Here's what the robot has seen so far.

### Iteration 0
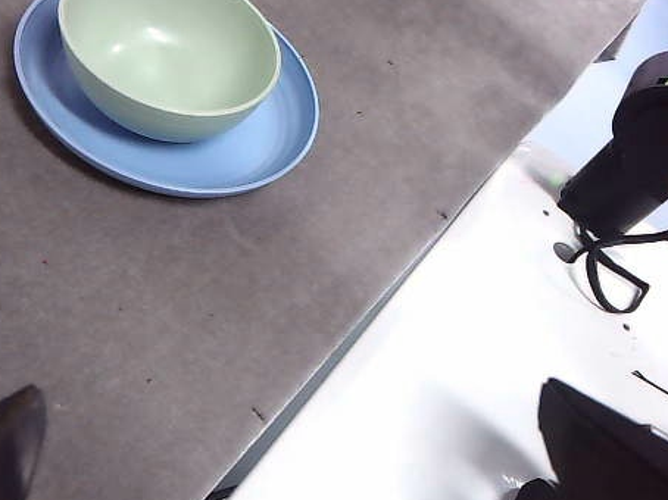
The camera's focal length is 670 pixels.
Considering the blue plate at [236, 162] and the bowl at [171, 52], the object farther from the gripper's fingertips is the bowl.

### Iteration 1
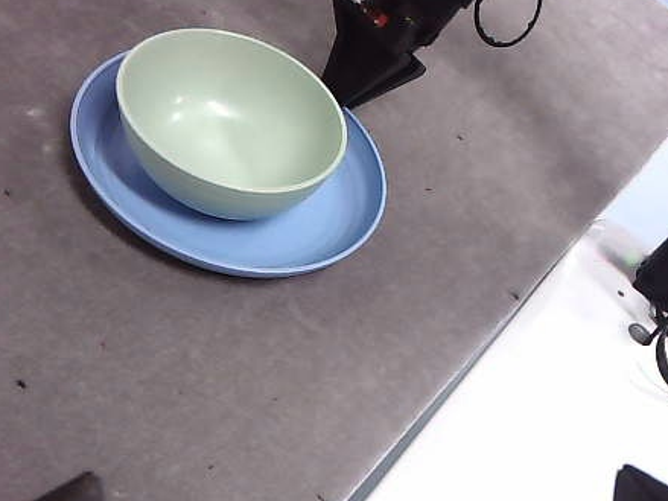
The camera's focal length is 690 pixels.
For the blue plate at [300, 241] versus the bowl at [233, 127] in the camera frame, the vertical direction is down.
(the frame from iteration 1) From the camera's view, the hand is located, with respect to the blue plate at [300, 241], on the right.

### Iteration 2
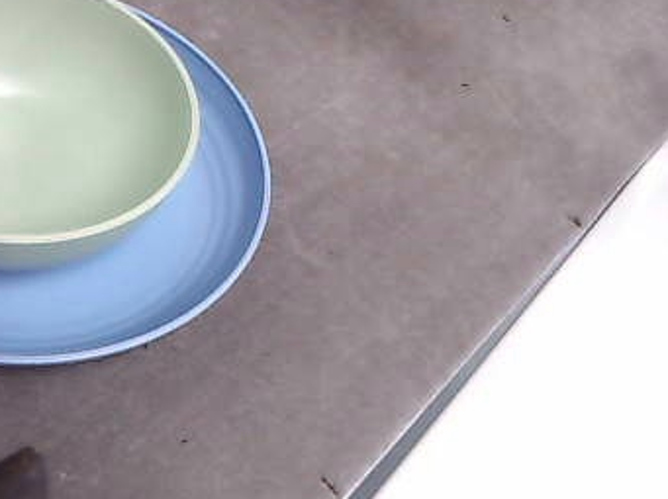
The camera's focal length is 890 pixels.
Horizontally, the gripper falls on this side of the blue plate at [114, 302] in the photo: right
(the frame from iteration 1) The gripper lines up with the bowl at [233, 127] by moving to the left.
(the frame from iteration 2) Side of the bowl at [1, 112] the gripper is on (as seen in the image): right
